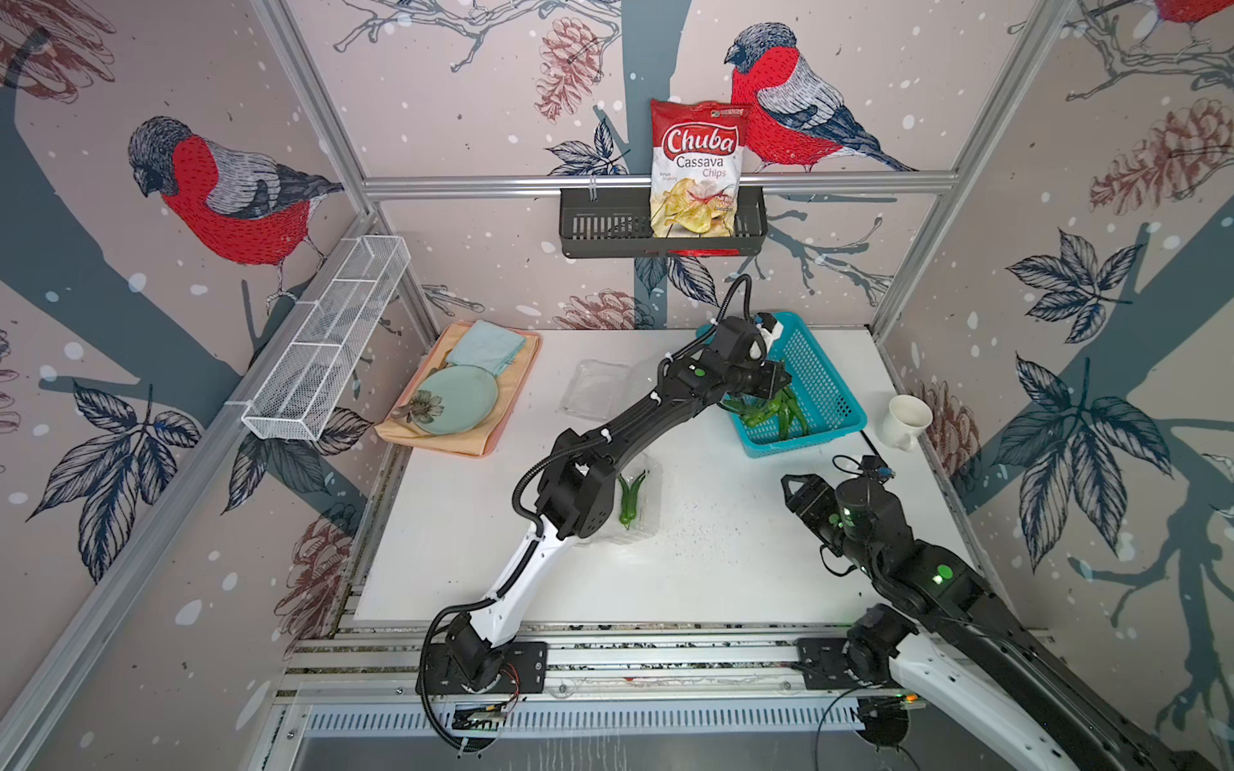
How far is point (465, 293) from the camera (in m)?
1.176
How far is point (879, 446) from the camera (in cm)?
100.5
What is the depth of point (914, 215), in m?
1.022
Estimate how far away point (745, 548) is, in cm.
87.0
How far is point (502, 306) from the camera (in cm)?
121.1
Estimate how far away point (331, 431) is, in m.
0.878
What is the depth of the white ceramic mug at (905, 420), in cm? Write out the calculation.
Actual size ≈ 11.1 cm
Endpoints: (893, 444), (917, 397)
Apparent size = √((917 - 893)² + (444 - 397)²) = 53 px
Focal length ≈ 470 px
Distance from the camera = focal length × actual size / apparent size = 470 × 11.1 / 53 = 98.4 cm
